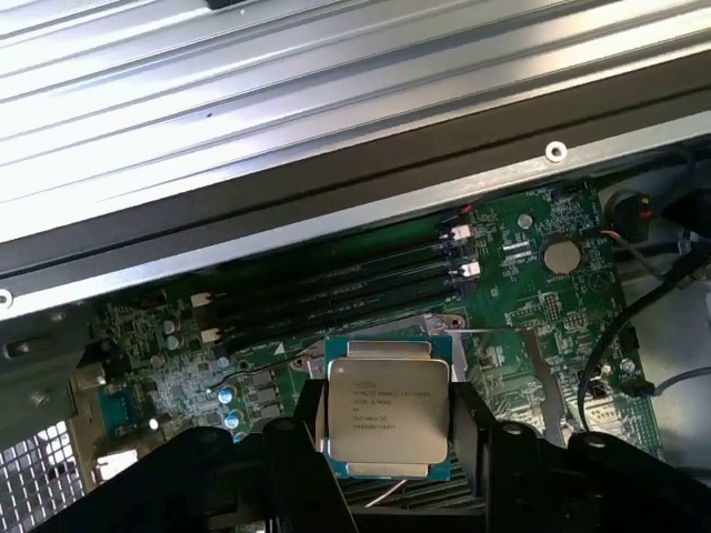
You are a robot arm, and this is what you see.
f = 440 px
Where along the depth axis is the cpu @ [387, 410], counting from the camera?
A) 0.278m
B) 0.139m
B)
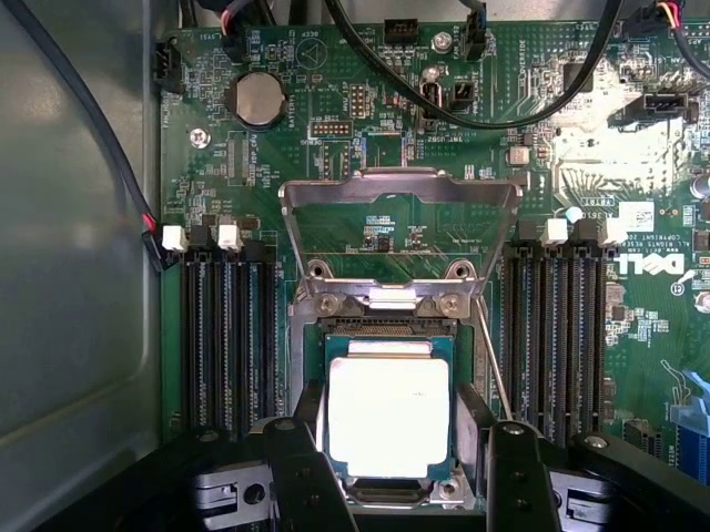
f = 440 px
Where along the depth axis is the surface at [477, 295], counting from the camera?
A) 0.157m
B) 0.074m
A)
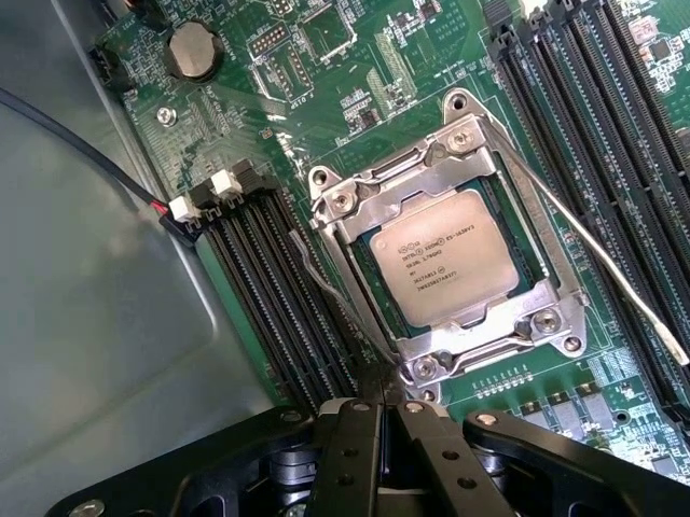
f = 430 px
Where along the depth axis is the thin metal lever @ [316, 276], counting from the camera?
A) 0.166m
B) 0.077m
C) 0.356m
A)
